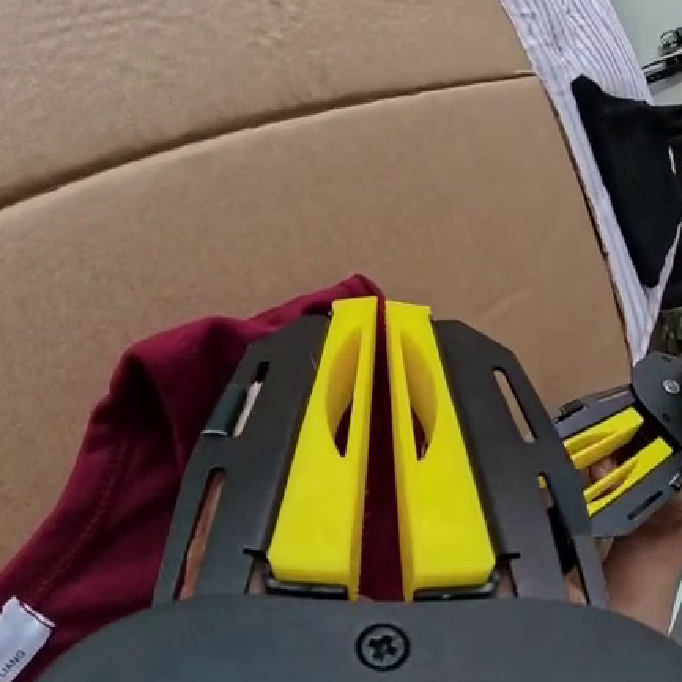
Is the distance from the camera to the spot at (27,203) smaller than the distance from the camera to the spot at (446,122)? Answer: yep
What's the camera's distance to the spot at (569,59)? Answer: 93.2 centimeters
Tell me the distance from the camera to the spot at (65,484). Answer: 24.9 centimeters
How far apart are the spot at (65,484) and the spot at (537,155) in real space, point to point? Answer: 77.7 centimeters
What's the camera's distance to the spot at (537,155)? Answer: 66.9 centimeters
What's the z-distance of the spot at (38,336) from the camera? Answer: 24.9 centimeters
